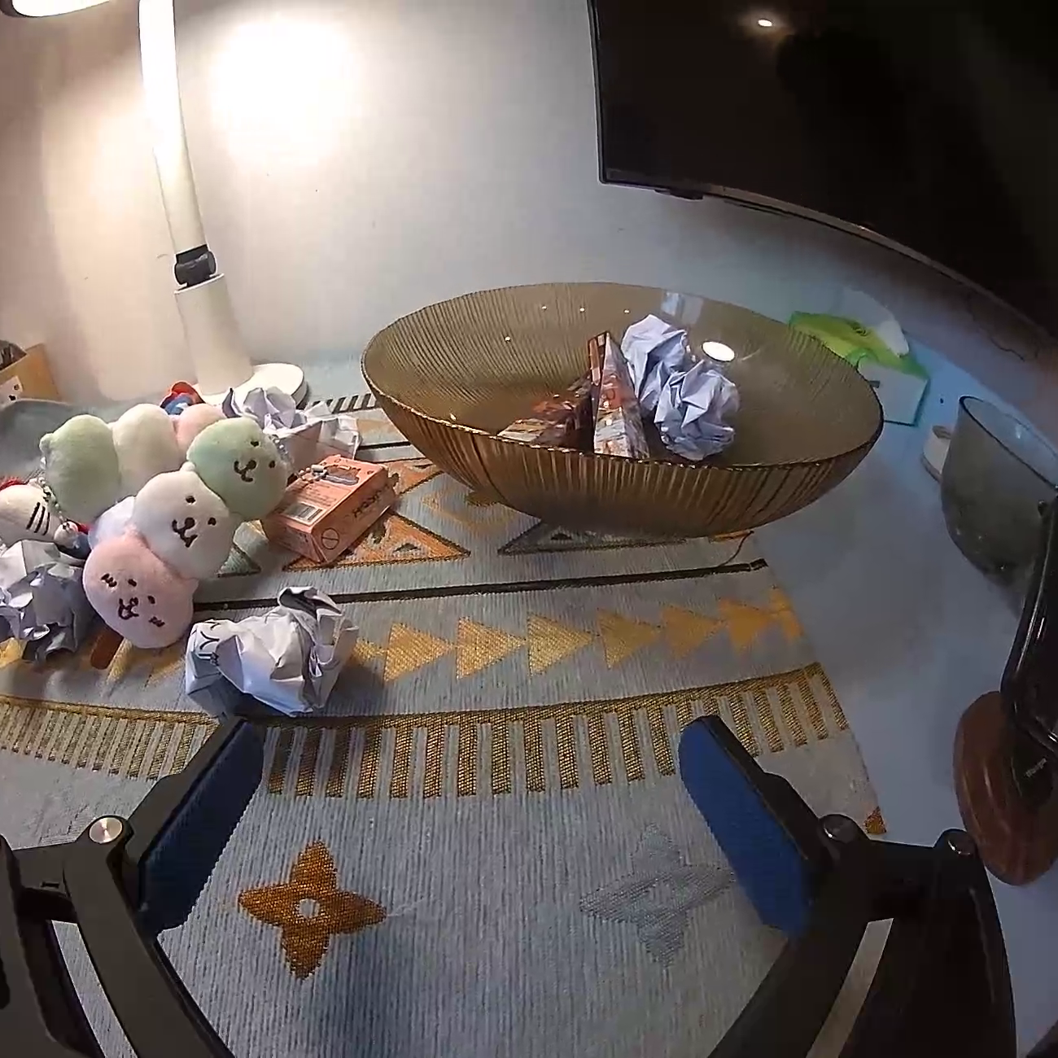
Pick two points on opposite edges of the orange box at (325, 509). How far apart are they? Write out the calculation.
True size ≈ 6.0 cm
Edge pixels: (286, 548), (372, 464)
Apparent size = √((372 - 286)² + (548 - 464)²) = 120 px
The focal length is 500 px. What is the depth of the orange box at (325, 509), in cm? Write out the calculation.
Depth = focal length × true size / apparent size = 500 × 6.0 / 120 = 25.0 cm
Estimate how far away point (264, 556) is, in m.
0.236
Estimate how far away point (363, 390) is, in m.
0.376
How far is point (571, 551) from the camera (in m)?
0.221
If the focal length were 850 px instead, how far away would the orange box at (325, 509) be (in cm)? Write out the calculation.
Depth = focal length × true size / apparent size = 850 × 6.0 / 120 = 42.5 cm
